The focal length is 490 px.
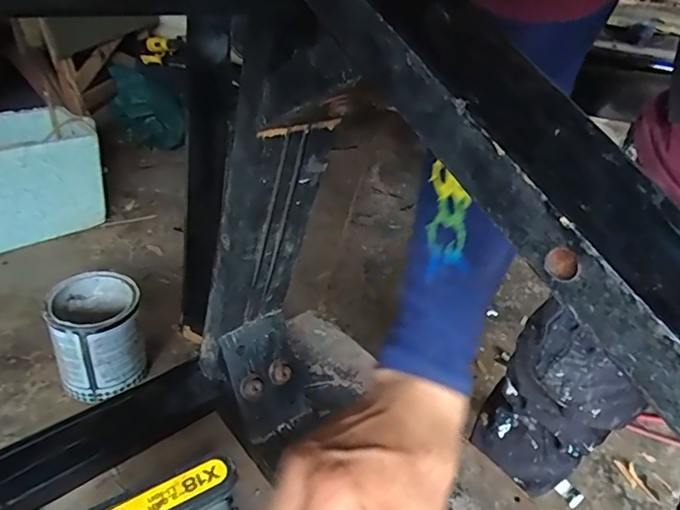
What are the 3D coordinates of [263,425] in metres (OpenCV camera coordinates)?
(-0.068, 0.152, 0.439)

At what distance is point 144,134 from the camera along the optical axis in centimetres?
188.6

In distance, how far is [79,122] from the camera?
4.614ft

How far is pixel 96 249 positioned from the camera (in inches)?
54.44

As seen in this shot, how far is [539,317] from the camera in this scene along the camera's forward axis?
0.576m

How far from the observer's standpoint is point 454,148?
179 mm

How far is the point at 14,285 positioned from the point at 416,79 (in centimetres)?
134.6

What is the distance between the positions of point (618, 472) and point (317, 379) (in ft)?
2.605

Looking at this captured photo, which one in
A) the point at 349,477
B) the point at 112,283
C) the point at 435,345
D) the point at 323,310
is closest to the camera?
the point at 349,477

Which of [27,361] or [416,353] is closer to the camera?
[416,353]

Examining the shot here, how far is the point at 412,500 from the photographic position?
25.5 centimetres

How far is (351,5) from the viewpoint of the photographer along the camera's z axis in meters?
0.198

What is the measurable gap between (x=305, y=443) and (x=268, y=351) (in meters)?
0.181

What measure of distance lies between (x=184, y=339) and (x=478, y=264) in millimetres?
953

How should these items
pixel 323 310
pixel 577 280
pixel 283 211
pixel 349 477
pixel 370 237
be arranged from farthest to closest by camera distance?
pixel 370 237 > pixel 323 310 > pixel 283 211 > pixel 349 477 > pixel 577 280

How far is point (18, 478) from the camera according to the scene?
37.2cm

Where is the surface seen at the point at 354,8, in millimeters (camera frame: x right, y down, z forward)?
(6, -99, 198)

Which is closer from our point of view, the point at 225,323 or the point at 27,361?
the point at 225,323

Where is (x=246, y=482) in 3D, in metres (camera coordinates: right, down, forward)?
(-0.081, 0.197, 0.425)

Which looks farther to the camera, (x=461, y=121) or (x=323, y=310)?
(x=323, y=310)

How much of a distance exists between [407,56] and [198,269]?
100.5 cm

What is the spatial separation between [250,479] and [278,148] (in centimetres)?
29.1

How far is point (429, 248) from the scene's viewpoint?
0.323 metres
